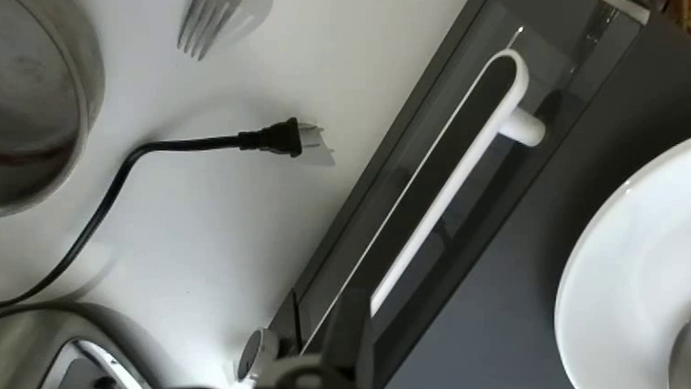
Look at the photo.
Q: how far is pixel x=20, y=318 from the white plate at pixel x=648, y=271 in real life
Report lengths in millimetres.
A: 461
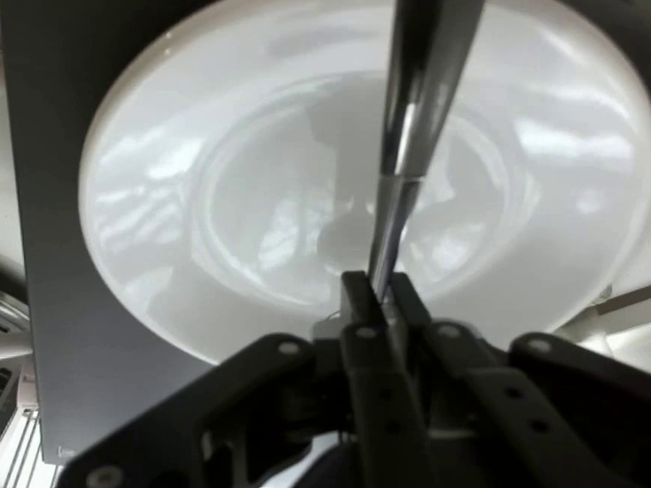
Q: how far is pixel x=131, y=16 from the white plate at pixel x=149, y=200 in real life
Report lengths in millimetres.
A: 51
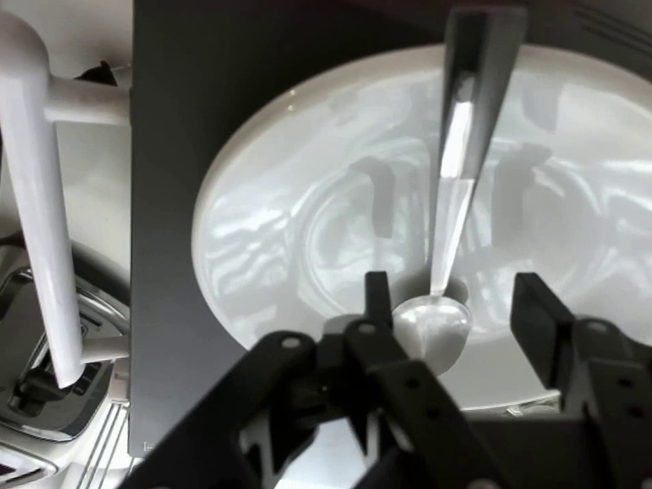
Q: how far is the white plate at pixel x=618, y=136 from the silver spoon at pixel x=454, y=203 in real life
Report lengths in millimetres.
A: 47
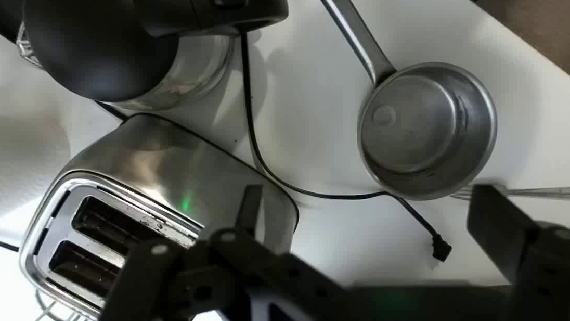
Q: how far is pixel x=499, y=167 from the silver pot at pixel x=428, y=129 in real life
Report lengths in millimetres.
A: 114
